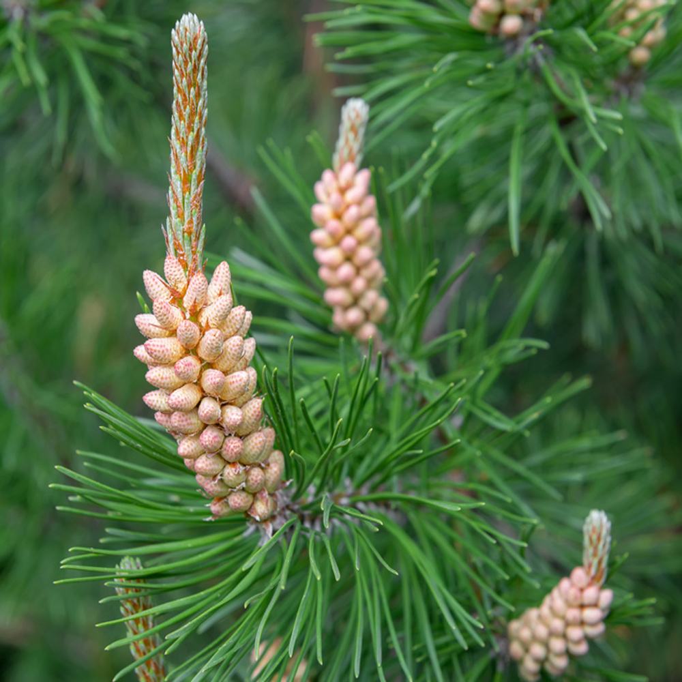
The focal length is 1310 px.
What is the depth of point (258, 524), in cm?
26.6
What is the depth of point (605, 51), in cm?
30.6
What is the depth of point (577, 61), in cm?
31.5
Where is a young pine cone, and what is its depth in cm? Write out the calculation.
Position in the image: (203, 324)
Opposite edges: (176, 24), (224, 515)
Span in pixels = sqrt((224 - 176)**2 + (515 - 24)**2) = 493 px
Physical span ~ 9.0 cm
Distance = focal length * physical span / span in pixels = 1310 * 9.0 / 493 = 23.9 cm
